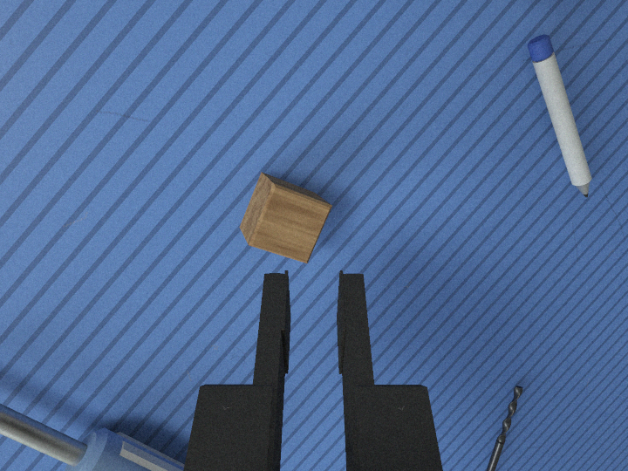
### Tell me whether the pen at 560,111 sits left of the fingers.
Nope

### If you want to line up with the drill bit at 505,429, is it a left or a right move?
Right

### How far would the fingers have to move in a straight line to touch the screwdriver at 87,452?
Approx. 0.121 m

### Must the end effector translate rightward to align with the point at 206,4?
Nope

